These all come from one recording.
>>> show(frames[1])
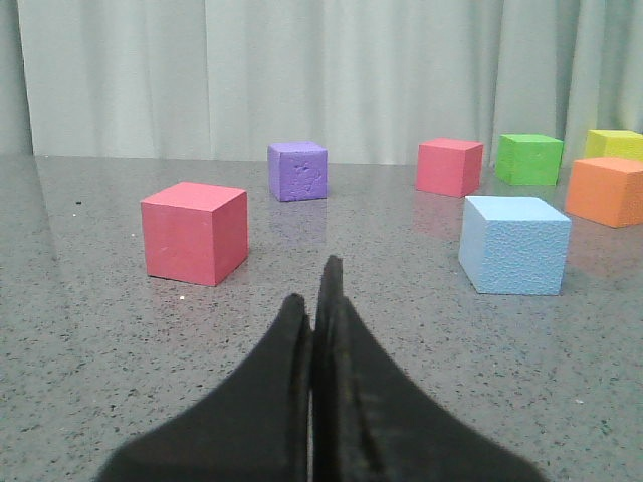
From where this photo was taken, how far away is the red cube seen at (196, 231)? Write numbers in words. Thirty-six centimetres.
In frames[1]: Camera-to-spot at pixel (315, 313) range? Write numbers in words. Thirty-four centimetres.
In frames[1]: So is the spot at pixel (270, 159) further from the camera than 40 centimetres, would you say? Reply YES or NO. YES.
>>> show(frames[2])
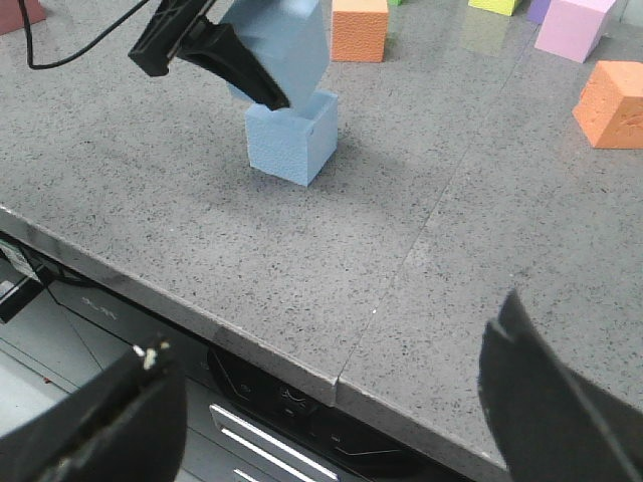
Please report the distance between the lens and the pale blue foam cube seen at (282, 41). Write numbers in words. Thirty-four centimetres.
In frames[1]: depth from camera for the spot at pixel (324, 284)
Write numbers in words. Fourteen centimetres.
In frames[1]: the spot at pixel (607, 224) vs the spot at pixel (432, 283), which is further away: The spot at pixel (607, 224).
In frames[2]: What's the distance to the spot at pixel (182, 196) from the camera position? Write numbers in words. Forty-three centimetres.
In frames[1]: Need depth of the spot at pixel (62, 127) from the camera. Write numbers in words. Seventy-nine centimetres.
